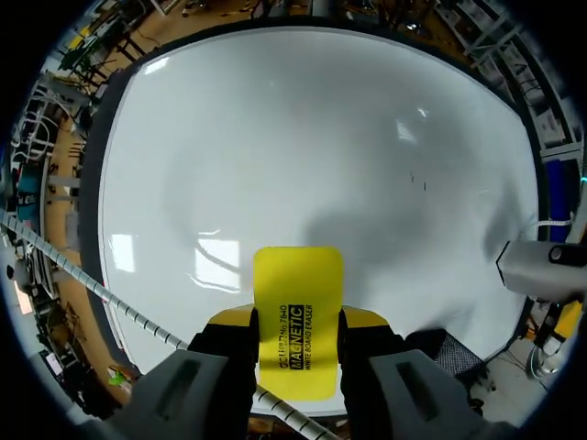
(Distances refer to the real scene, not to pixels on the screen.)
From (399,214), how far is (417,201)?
0.028 metres

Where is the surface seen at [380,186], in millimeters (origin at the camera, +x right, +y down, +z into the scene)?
(81, -37, 176)

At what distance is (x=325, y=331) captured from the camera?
0.089m

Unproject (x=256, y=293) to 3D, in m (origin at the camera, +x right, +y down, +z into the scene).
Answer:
(-0.022, 0.036, 0.094)

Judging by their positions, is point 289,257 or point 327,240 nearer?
point 289,257

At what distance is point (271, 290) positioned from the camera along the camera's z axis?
0.308ft

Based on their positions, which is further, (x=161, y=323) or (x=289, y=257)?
(x=161, y=323)

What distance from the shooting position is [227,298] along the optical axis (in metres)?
0.182

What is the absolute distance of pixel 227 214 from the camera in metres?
0.179

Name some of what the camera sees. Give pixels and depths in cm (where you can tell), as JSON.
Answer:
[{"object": "holder", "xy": [459, 353]}, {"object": "eraser", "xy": [296, 316], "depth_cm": 9.1}, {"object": "board", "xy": [303, 137], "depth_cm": 17.5}, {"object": "probe", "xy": [541, 266]}]

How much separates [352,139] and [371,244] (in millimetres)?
105

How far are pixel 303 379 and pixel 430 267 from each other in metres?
0.179

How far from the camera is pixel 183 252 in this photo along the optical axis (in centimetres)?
18.1

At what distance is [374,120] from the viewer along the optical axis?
173mm

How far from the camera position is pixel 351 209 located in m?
0.177

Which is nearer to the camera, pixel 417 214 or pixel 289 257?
pixel 289 257

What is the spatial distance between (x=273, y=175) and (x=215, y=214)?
69mm

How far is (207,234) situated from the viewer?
0.591ft
